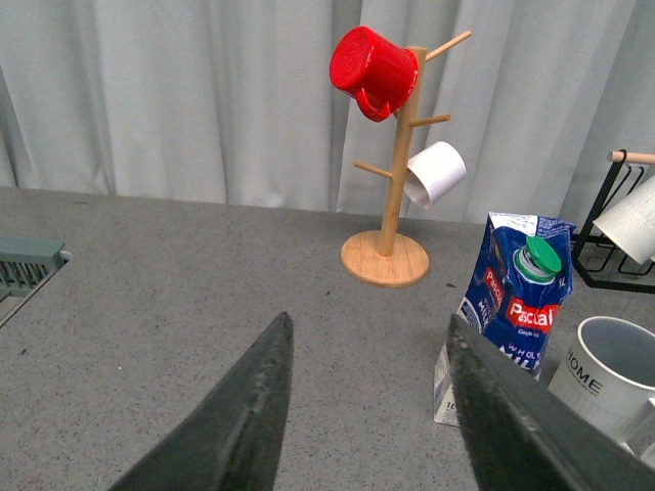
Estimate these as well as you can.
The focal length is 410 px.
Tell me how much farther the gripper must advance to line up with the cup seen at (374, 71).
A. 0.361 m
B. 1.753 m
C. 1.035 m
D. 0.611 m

A

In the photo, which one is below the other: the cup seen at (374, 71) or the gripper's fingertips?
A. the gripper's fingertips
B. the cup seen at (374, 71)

A

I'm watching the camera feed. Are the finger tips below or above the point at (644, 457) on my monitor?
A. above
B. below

A

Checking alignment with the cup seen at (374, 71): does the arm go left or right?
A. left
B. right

B

